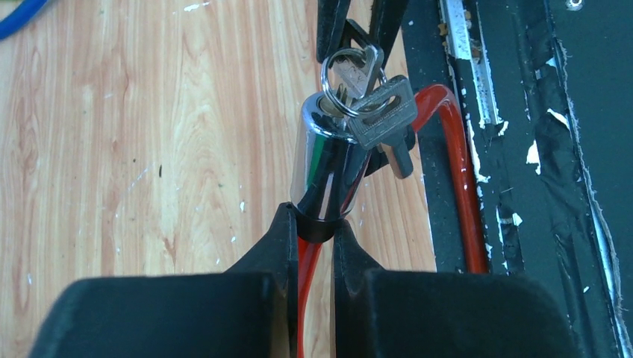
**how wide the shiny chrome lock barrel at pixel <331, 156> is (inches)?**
~1.0 in

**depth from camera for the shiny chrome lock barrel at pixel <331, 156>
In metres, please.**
~0.101 m

